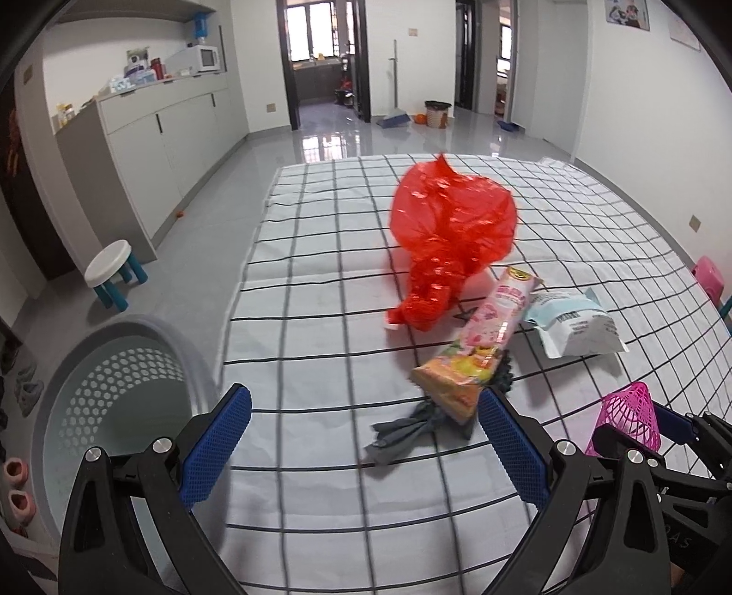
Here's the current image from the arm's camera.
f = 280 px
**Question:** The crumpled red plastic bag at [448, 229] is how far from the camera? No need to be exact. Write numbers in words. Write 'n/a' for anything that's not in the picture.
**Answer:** Twenty centimetres.

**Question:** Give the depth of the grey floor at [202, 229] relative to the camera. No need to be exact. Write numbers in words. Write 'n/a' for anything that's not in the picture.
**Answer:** One hundred twenty-two centimetres.

